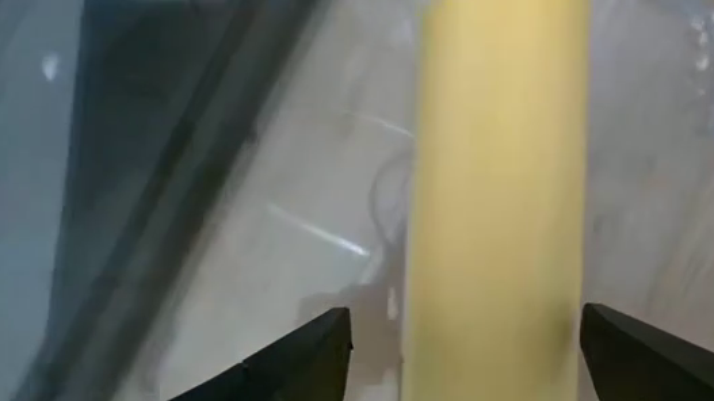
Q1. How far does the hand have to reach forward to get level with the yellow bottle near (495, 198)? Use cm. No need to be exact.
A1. ~2 cm

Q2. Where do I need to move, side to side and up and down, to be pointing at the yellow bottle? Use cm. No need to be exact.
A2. 1 cm right, 3 cm up

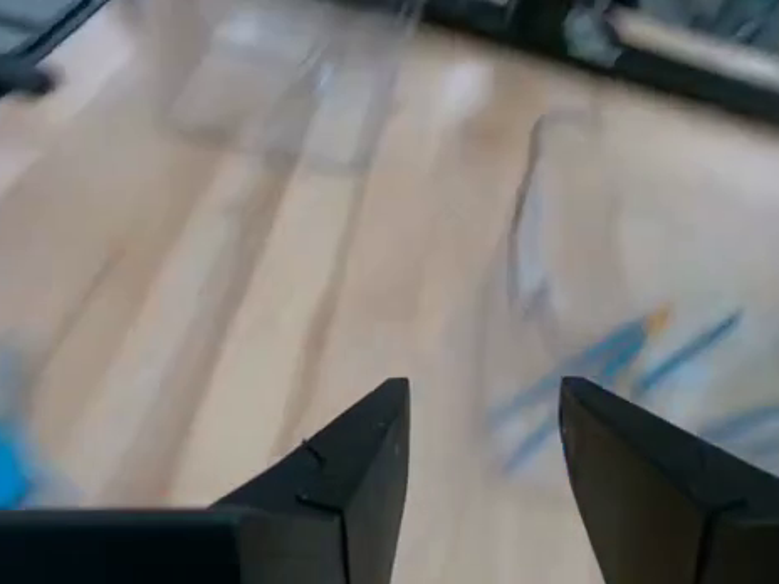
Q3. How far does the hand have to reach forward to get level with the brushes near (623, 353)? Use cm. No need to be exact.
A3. ~20 cm

